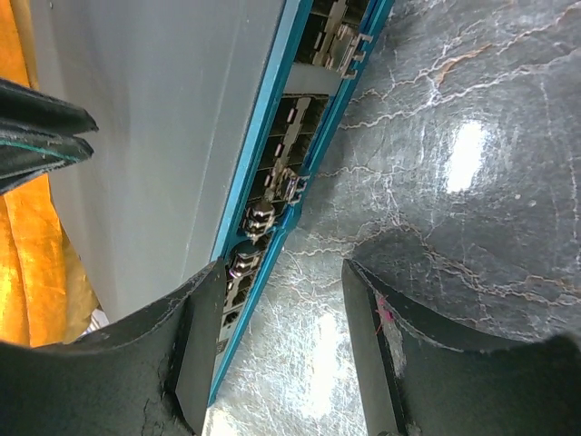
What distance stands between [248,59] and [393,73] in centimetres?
4.9

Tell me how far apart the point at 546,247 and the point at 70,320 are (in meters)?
0.531

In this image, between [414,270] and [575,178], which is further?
[414,270]

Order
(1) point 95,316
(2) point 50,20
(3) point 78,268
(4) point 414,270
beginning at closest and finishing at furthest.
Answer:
(4) point 414,270, (2) point 50,20, (3) point 78,268, (1) point 95,316

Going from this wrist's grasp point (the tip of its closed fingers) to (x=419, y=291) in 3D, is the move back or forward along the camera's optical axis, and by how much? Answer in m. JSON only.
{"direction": "back", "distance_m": 0.018}

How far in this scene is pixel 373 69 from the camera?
0.125m

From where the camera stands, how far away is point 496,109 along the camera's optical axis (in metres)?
0.100

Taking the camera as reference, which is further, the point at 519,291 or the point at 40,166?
the point at 40,166

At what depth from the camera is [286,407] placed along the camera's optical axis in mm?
214

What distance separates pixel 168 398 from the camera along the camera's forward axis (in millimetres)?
79

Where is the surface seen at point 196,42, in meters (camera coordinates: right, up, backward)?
(-0.034, 0.065, -0.129)

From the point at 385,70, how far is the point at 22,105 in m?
0.180

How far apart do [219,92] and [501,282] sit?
112 millimetres

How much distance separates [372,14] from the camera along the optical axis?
4.33 inches

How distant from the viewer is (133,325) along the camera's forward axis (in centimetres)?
8.2

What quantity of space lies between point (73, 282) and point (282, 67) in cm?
45.4

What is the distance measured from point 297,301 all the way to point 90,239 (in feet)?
0.738

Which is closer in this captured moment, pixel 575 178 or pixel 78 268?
pixel 575 178

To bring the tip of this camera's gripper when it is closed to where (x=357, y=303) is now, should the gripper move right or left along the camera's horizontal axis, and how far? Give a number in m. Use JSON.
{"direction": "right", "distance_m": 0.026}

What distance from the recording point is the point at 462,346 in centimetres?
6.2

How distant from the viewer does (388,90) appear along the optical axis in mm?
123

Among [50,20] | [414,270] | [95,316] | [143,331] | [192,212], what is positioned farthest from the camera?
[95,316]

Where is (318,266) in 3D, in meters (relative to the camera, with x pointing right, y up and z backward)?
(0.014, -0.022, -0.168)

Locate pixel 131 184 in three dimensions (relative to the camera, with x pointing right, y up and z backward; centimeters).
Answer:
(-9.4, 2.0, -21.1)

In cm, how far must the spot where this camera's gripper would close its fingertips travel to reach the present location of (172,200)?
6.7

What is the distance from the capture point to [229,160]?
12.9cm

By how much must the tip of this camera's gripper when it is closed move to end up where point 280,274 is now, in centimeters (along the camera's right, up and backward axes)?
(-0.2, -0.9, -4.0)
